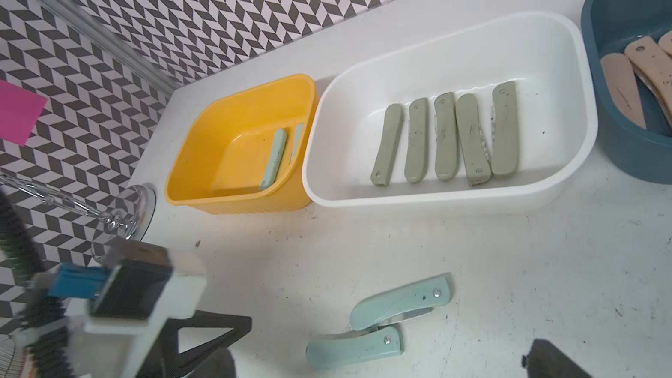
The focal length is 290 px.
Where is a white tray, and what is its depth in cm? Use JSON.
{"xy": [527, 48], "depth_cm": 26.7}
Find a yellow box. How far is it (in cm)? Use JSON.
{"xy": [218, 169], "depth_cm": 49.0}
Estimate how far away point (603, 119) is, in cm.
20.6
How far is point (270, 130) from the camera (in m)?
0.461
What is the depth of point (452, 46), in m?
0.282
